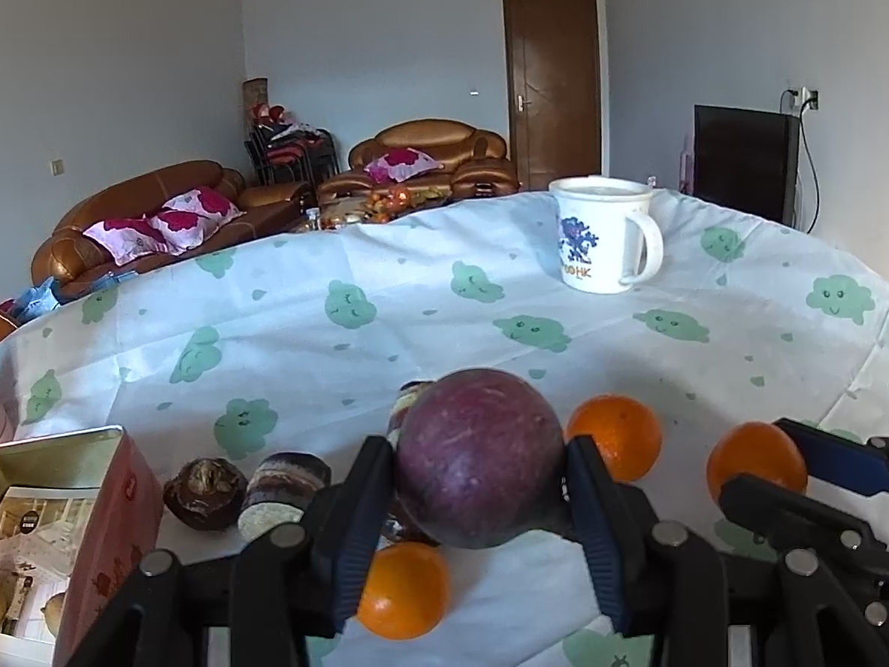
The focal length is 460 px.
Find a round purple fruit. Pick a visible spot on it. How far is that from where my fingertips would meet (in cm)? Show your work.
Where the fingertips would meet: pixel (478, 450), depth ≈ 13.1 cm
Round purple fruit: pixel (479, 457), depth ≈ 10.3 cm
Forward = object depth − fingertip depth = 10.3 − 13.1 = -2.8 cm
Right of the fingertips ≈ 0.0 cm
Down from the fingertips ≈ -0.6 cm
Total distance = √(forward² + right² + down²) = √((-2.8)² + 0.0² + (-0.6)²) = 2.9 cm
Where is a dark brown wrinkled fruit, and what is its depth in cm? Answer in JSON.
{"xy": [204, 489], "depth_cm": 18.3}
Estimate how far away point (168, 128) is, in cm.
271.9
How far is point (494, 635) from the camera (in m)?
0.146
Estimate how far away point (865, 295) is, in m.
0.298
